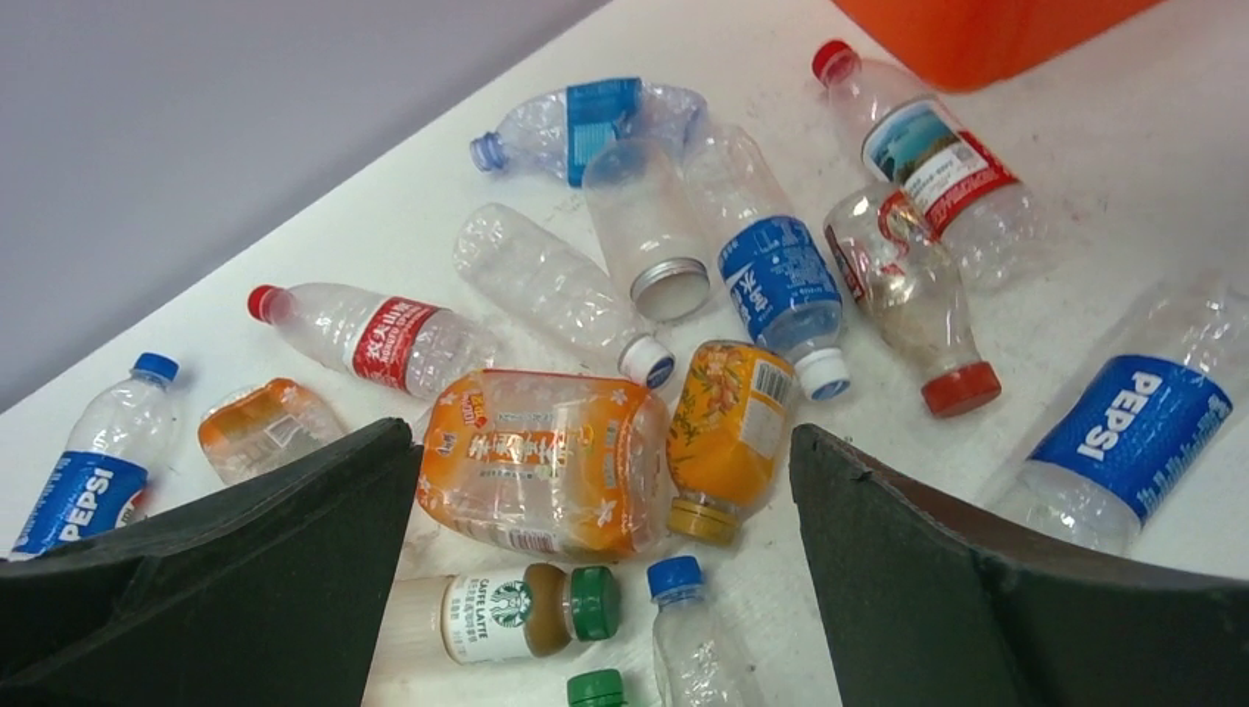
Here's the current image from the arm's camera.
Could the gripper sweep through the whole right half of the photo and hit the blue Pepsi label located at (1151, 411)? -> Yes
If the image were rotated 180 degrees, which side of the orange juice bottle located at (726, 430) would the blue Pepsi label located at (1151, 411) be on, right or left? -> Left
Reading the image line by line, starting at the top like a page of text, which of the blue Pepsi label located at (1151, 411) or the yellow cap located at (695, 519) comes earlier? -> The blue Pepsi label
